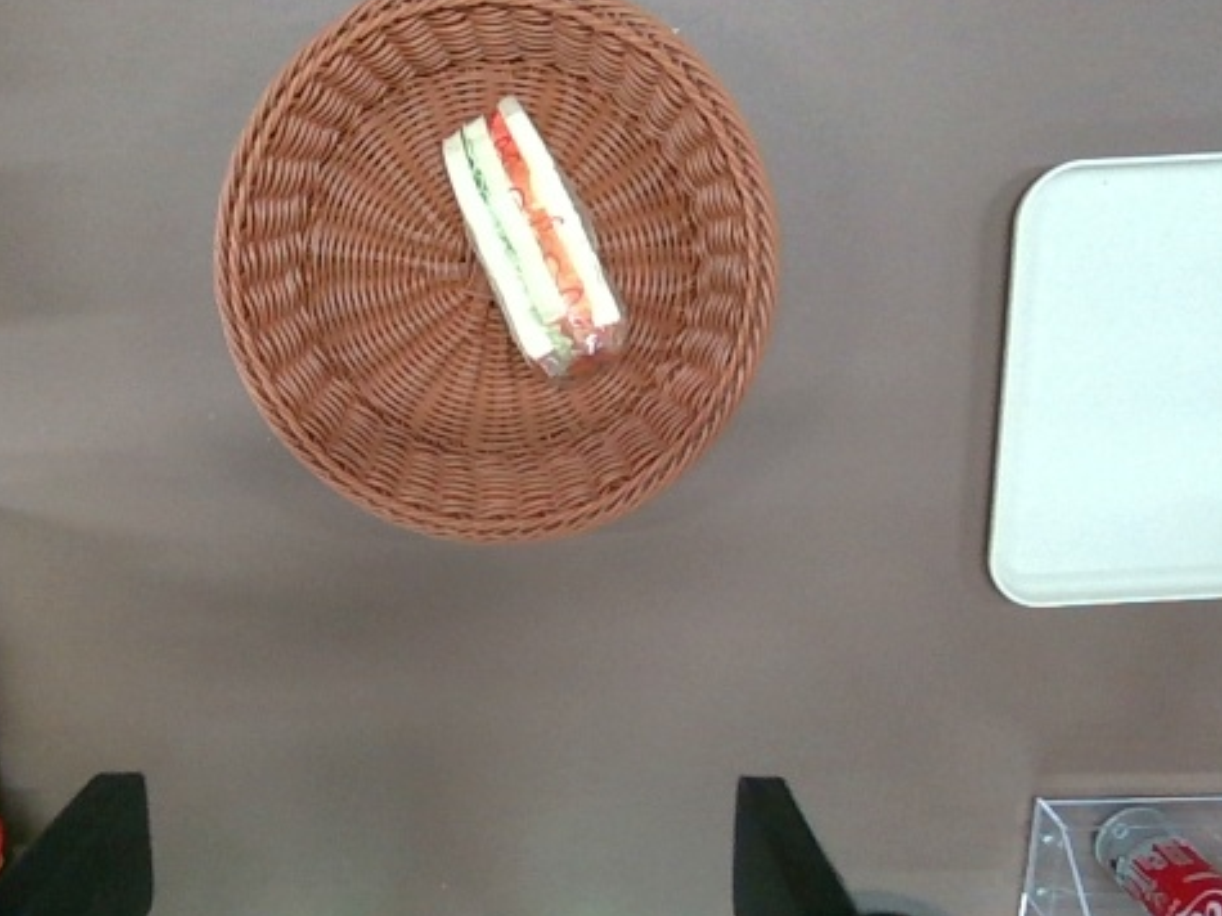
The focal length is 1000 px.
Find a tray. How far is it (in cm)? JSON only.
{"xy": [1171, 369], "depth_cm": 58.2}
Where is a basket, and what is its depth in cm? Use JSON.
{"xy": [376, 356], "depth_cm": 57.4}
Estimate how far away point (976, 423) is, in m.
0.594
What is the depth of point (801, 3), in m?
0.533
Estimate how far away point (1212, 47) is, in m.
0.536
